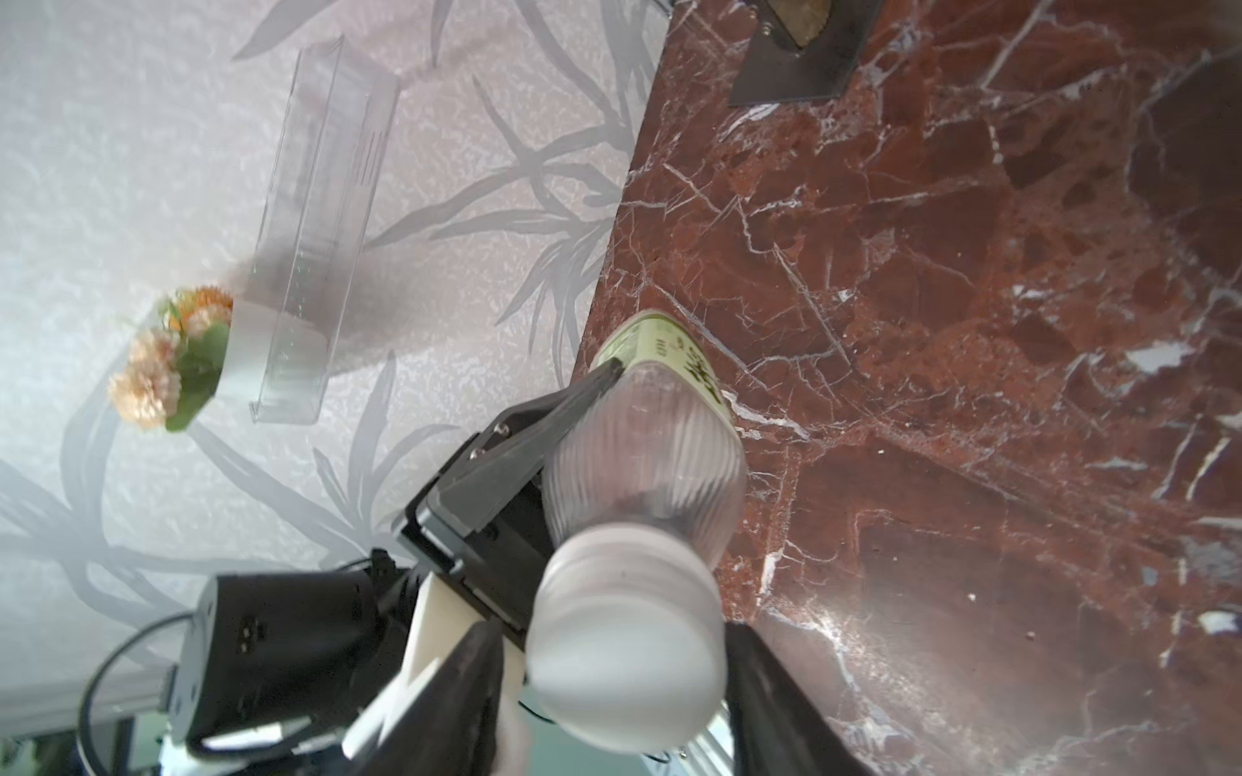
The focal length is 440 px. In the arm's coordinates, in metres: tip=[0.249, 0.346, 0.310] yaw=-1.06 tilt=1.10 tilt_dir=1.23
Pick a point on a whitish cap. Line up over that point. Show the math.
Whitish cap: at (624, 666)
Spot straight below the gripper: (609, 640)
Offset right in the image ≈ 0.016 m
Offset up in the image ≈ -0.001 m
Image right, in the arm's axes = (cos(yaw), sin(yaw)) = (cos(-1.06), sin(-1.06)) = (0.489, -0.872)
Image up, in the arm's axes = (-sin(yaw), cos(yaw)) = (0.872, 0.489)
Move = offset right × image right + offset up × image up = 0.016 × (0.489, -0.872) + (-0.001) × (0.872, 0.489) = (0.007, -0.014) m
Goal = tip + move = (0.249, 0.346) + (0.007, -0.014) = (0.256, 0.332) m
Distance to move = √(0.007² + (-0.014)²) = 0.016 m
Already lined up (within 0.02 m)? 0.016 < 0.02, so yes
